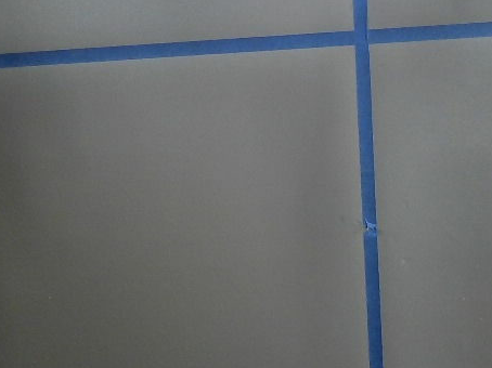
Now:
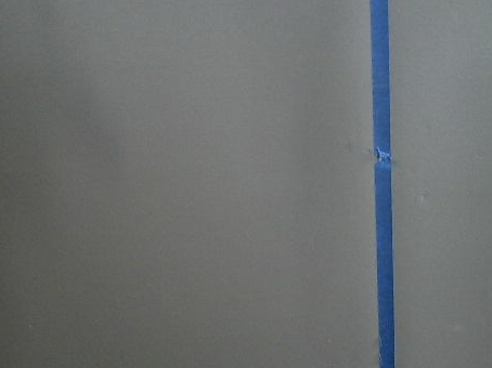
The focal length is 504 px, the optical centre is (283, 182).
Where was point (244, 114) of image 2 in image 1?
[257, 192]
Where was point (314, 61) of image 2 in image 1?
[314, 150]
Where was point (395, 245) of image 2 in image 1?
[382, 301]
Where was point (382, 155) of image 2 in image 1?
[369, 225]
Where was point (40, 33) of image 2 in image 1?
[97, 128]
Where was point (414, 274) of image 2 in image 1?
[399, 326]
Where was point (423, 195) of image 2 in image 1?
[404, 259]
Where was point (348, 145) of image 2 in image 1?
[342, 217]
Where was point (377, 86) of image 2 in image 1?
[364, 170]
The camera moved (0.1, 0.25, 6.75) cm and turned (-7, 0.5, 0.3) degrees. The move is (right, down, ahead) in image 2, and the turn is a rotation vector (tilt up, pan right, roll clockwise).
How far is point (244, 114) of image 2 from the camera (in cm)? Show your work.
Match in image 1: (257, 192)
Lens distortion: small
Without the rotation = (257, 192) rotated by (7, -0.5, -0.3) degrees = (252, 130)
Parallax in y = 130 − 114 = 16 px
Pixels from centre = 130 − 182 = -52 px
Depth = (focal length × move down − pixels from centre × move ahead) ÷ parallax = (504 × 0.25 − (-52) × 6.75) ÷ 16 = (126 − (-351)) ÷ 16 = 477 ÷ 16 = 29.8 cm
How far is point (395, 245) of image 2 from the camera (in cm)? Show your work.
Match in image 1: (382, 301)
Lens distortion: small
Without the rotation = (382, 301) rotated by (7, -0.5, -0.3) degrees = (376, 237)
Parallax in x = 376 − 395 = -19 px
Pixels from centre = 376 − 283 = 93 px
Depth = (focal length × move right − pixels from centre × move ahead) ÷ parallax = (504 × 0.1 − 93 × 6.75) ÷ (-19) = (50.4 − 627.75) ÷ (-19) = -577.35 ÷ (-19) = 30.4 cm
